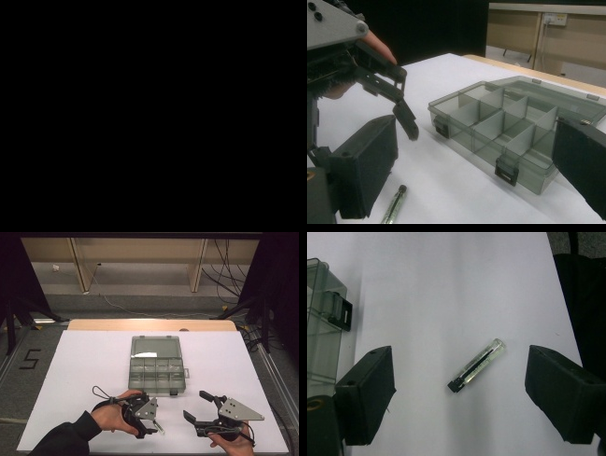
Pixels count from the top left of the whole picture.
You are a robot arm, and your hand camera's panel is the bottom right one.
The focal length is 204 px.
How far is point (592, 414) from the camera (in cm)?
6.5
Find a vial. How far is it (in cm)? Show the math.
Position in the image: (477, 366)
Edges: (450, 389), (502, 342)
Span in pixels = sqrt((502 - 450)^2 + (389 - 342)^2) = 70 px
True span ≈ 5.2 cm
Distance = focal length * true span / span in pixels = 204 * 5.2 / 70 = 15.2 cm
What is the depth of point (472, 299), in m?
0.17
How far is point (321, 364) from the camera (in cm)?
15.5
